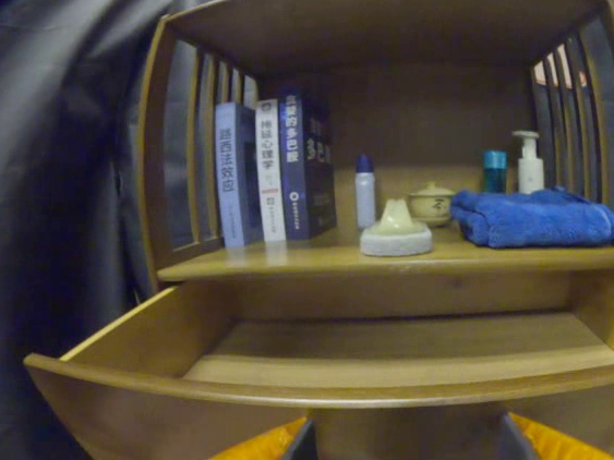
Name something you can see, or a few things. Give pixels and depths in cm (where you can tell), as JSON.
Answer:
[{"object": "ceramic dish", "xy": [433, 208], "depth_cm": 51.9}, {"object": "drawer", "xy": [400, 396]}]

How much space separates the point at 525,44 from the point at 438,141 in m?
0.27

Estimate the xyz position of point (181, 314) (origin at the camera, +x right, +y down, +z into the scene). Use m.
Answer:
(-0.150, 0.102, 0.387)

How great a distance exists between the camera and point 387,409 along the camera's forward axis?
0.12 m

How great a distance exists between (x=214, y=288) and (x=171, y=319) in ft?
0.36

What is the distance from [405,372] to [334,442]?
0.728 feet

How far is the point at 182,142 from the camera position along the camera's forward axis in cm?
75.0

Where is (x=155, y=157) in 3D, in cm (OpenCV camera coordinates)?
(-18.4, -10.3, 39.1)

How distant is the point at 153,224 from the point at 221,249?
145 mm

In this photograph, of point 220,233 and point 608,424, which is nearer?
point 608,424

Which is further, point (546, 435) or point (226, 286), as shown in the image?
point (226, 286)

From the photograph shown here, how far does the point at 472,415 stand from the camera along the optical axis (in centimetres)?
10.7

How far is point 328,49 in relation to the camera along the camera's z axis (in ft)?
1.83

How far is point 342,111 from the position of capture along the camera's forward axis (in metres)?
0.66

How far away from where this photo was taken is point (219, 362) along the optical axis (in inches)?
15.46

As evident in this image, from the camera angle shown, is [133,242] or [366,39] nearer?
[366,39]

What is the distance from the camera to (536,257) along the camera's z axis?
0.28 metres

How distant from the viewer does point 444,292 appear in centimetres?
43.4
